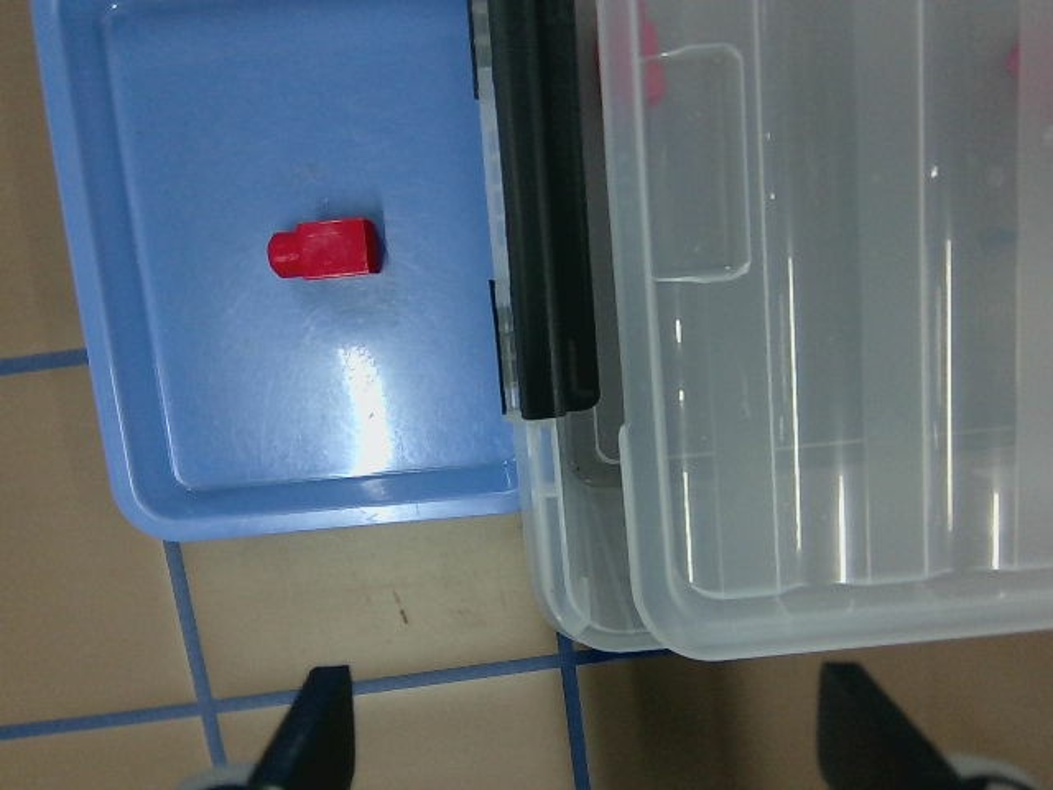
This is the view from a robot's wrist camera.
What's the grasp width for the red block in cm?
3.2

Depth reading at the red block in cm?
42.8

